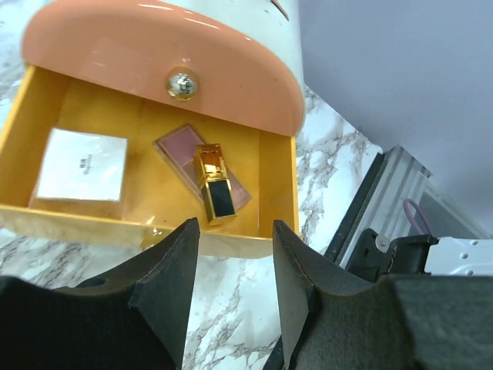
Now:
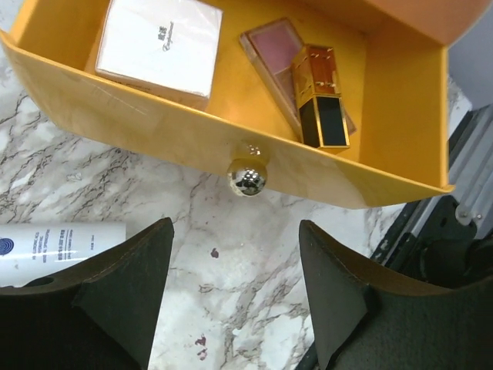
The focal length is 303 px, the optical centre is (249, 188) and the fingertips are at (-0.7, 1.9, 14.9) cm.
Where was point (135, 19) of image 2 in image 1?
[63, 157]
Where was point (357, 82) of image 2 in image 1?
[253, 159]
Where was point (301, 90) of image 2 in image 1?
[200, 177]
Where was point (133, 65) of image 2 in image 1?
[63, 188]
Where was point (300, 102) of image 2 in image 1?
[201, 186]
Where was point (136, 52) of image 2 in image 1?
[64, 179]
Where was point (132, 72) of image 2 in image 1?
[62, 194]
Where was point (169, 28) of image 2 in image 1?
[88, 159]
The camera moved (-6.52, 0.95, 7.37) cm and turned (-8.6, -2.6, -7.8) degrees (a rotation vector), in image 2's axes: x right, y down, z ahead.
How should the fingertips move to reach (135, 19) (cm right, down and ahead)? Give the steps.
Match in image 1: (63, 157)
Lens distortion: small
Without the rotation = (63, 157) rotated by (8.6, 2.6, 7.8) degrees = (85, 87)
Shift in y = 87 - 19 = 68 px
Pixels from centre = 87 - 188 = -101 px
Depth = (focal length * move down - pixels from centre * move ahead) / shift = (303 * 0.95 - (-101) * 7.37) / 68 = (287.85 - (-744.37)) / 68 = 1032.22 / 68 = 15.2 cm
Right of the camera = (x - centre x) * depth / focal length = (135 - 249) * 15.2 / 303 = -5.7 cm
Down from the camera = (y - centre y) * depth / focal length = (19 - 188) * 15.2 / 303 = -8.5 cm
From the fingertips = (right, down, depth) - fingertips = (-5.7, -8.5, 15.2) - (-0.7, 1.9, 14.9) = (-5.0, -10.4, 0.3) cm
Is that point where the fingertips would close? no
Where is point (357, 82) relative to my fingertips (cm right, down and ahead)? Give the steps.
Match in image 1: (253, 159)
Lens distortion: small
Without the rotation = (253, 159) rotated by (8.6, 2.6, 7.8) degrees = (274, 114)
Shift in x = 274 - 357 = -83 px
Pixels from centre = 274 - 249 = 25 px
Depth = (focal length * move right - pixels from centre * move ahead) / shift = (303 * (-6.52) - 25 * 7.37) / (-83) = (-1975.56 - 184.25) / (-83) = -2159.81 / (-83) = 26.0 cm
Right of the camera ~ 9.4 cm
Down from the camera ~ -9.2 cm
From the fingertips = (right, down, depth) - fingertips = (9.4, -9.2, 26.0) - (-0.7, 1.9, 14.9) = (10.1, -11.1, 11.1) cm
Is that point where the fingertips would close? no
